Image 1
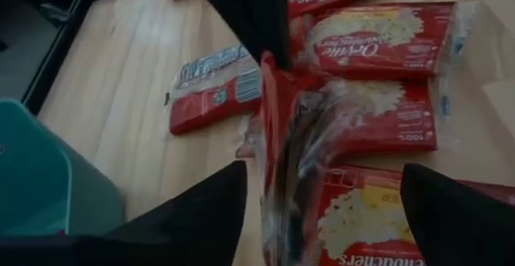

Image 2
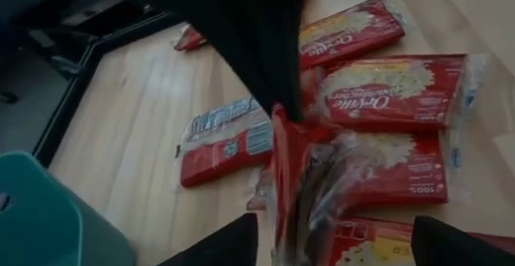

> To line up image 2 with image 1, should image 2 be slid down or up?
Up
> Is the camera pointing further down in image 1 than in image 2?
Yes
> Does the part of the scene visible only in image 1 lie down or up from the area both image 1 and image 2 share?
Down
